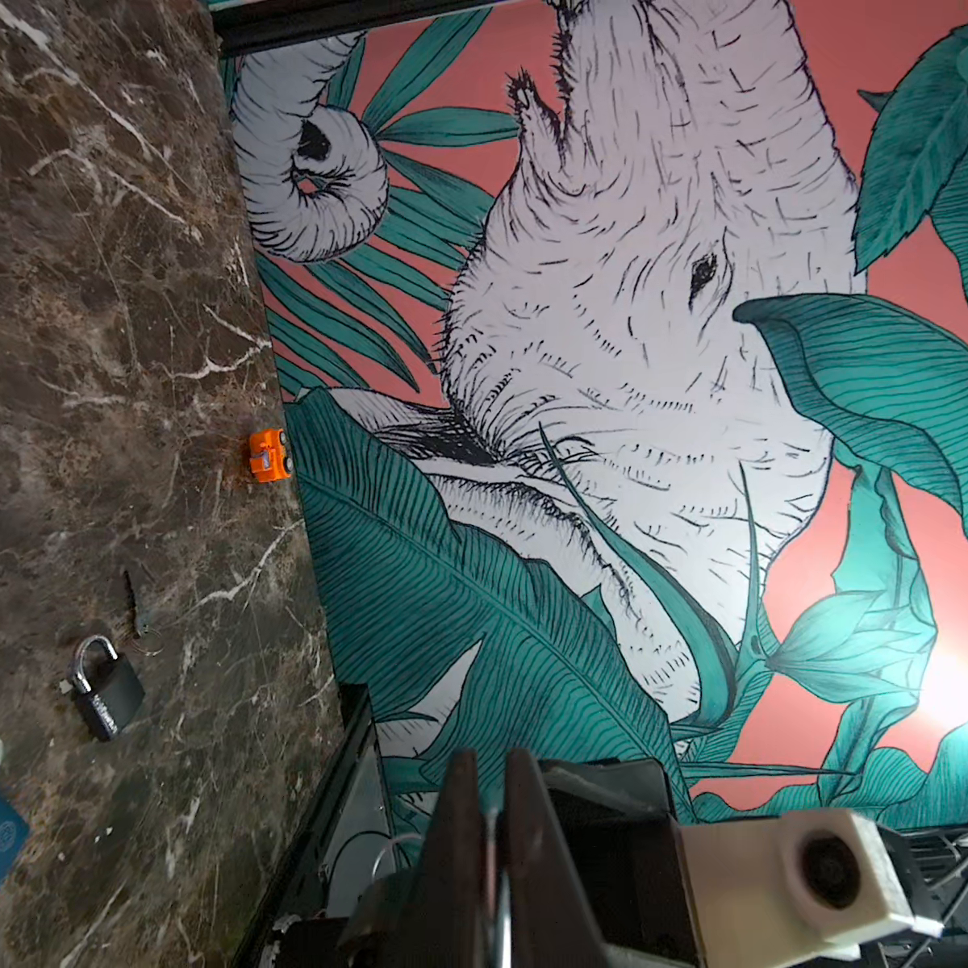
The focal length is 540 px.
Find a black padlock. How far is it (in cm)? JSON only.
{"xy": [109, 703], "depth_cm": 28.6}
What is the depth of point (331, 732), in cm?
58.3
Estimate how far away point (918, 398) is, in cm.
61.4
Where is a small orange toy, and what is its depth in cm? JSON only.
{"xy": [270, 461], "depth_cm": 48.1}
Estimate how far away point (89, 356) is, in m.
0.318
